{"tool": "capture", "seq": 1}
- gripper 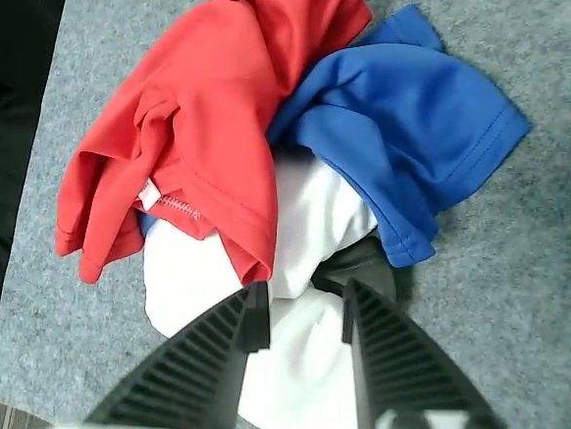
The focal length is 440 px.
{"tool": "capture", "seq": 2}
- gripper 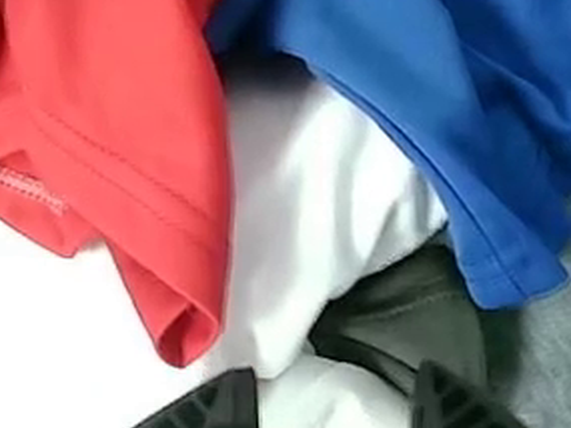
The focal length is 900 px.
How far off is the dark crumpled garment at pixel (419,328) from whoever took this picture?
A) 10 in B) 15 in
A) 10 in
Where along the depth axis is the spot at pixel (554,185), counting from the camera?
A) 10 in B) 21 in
A) 10 in
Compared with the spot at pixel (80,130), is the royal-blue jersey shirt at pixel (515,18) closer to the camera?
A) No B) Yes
A) No
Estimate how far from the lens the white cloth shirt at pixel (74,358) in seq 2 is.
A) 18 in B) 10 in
B) 10 in
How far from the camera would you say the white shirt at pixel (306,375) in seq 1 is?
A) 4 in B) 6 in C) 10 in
C) 10 in
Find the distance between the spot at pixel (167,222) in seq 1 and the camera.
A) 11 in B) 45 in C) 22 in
A) 11 in
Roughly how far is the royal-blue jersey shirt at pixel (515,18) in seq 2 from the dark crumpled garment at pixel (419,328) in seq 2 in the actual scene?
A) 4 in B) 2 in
A) 4 in
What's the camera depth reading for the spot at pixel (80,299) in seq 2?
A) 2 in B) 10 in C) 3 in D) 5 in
B) 10 in
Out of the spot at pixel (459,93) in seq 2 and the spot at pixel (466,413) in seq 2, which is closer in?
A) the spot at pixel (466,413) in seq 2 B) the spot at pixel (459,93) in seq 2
A) the spot at pixel (466,413) in seq 2
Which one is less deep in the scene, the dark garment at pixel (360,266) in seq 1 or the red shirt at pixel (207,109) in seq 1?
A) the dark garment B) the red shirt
B) the red shirt
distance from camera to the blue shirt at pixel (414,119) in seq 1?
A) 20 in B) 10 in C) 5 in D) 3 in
B) 10 in
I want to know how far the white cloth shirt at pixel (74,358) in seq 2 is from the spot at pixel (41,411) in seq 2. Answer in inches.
1 in
